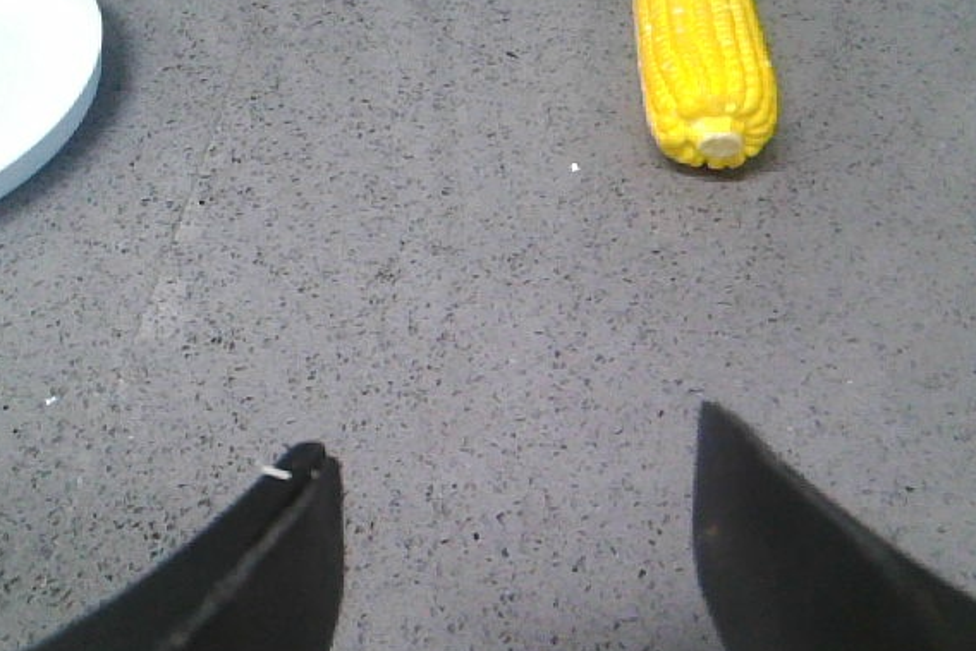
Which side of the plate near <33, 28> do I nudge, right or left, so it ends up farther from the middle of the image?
right

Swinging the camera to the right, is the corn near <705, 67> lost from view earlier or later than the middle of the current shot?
later

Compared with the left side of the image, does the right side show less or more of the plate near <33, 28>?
less

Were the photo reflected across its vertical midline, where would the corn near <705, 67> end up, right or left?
left

